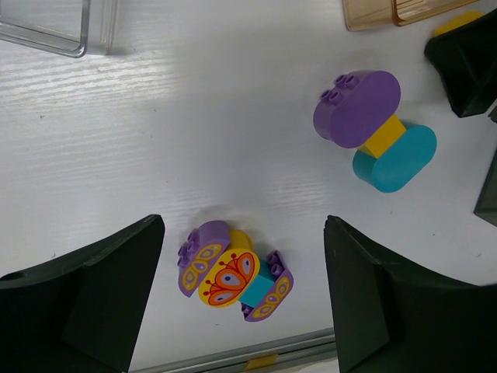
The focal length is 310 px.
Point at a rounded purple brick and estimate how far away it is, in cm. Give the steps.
Location: (363, 100)
Endpoints: (334, 82), (378, 127)
Size in the image = √((378 − 334)² + (127 − 82)²) = 63 px
True size ≈ 4.9 cm
Distance from the camera = focal length × true size ÷ size in the image = 310 × 4.9 ÷ 63 = 24.1 cm
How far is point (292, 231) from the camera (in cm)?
28.8
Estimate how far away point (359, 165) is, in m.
0.264
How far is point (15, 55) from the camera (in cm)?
19.9
